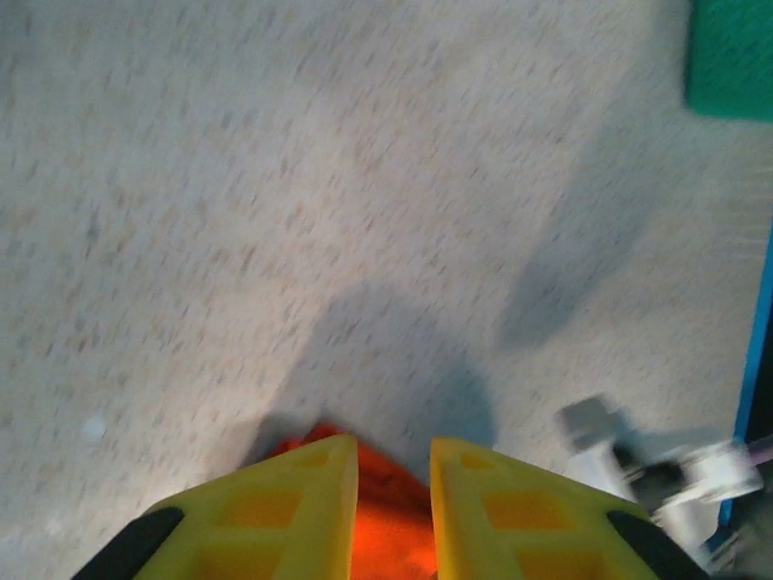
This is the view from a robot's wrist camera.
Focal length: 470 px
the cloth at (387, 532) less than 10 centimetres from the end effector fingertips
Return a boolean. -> false
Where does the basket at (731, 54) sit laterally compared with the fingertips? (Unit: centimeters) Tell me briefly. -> Just about 24.1 centimetres right.
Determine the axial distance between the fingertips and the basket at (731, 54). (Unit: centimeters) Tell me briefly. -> 31.2 centimetres more.
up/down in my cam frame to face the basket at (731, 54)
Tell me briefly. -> Up, in the camera frame.
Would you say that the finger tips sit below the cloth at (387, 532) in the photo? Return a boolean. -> False.
